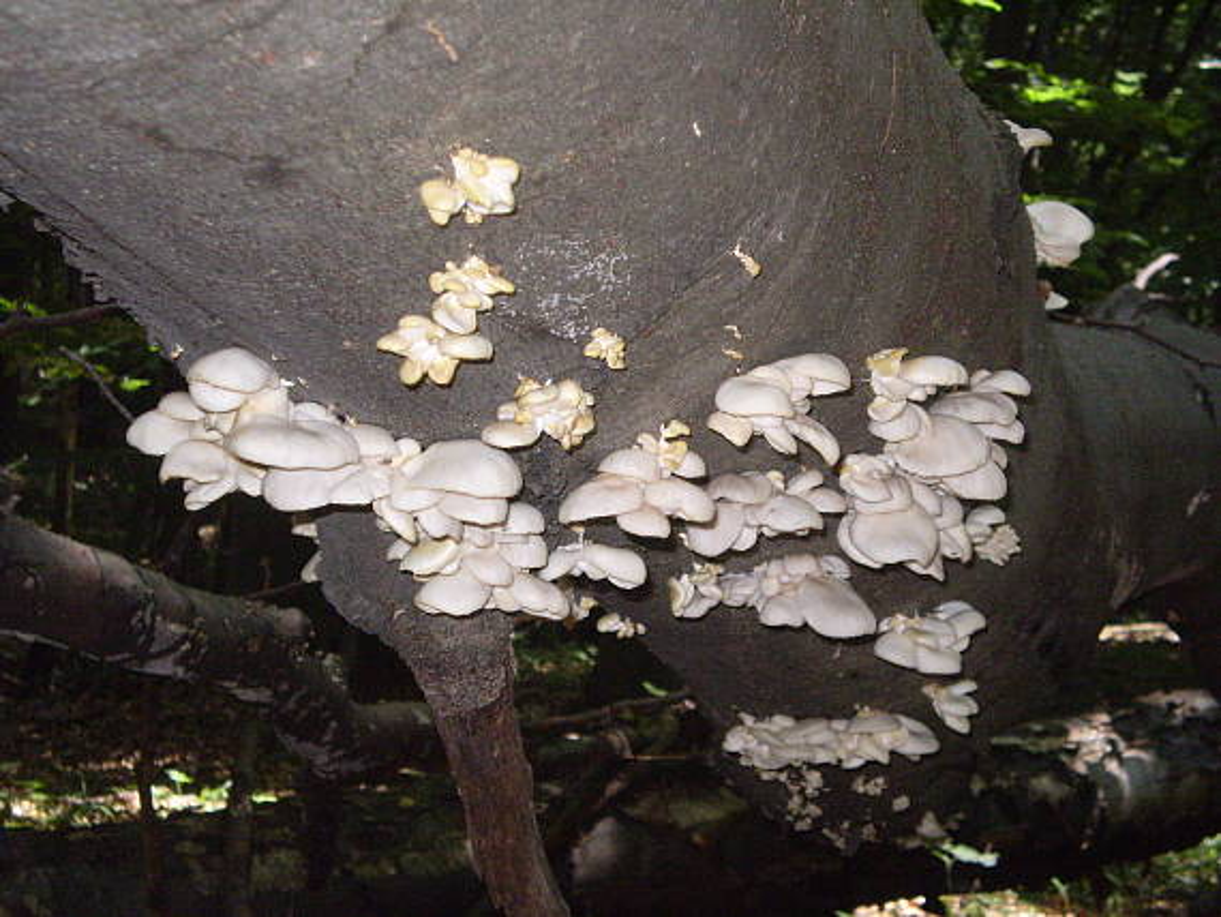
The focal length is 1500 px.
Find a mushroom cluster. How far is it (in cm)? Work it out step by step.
Pixel: (260, 440)
Edges: (142, 414), (405, 459)
Span in the image = sqrt((405 - 142)**2 + (459 - 414)**2) = 267 px
Actual span ~ 17.8 cm
Distance from the camera = focal length * actual span / span in the image = 1500 * 17.8 / 267 = 100.0 cm
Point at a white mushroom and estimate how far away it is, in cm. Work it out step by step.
Pixel: (802, 596)
Edges: (720, 577), (872, 613)
Span in the image = sqrt((872 - 720)**2 + (613 - 577)**2) = 156 px
Actual span ~ 12.5 cm
Distance from the camera = focal length * actual span / span in the image = 1500 * 12.5 / 156 = 120.2 cm
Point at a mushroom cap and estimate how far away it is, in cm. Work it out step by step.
Pixel: (294, 444)
Edges: (225, 440), (358, 448)
Span in the image = sqrt((358 - 225)**2 + (448 - 440)**2) = 133 px
Actual span ~ 8.6 cm
Distance from the camera = focal length * actual span / span in the image = 1500 * 8.6 / 133 = 97.0 cm
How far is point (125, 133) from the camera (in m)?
0.820
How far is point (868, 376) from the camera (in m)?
1.074
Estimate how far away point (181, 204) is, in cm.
86.8
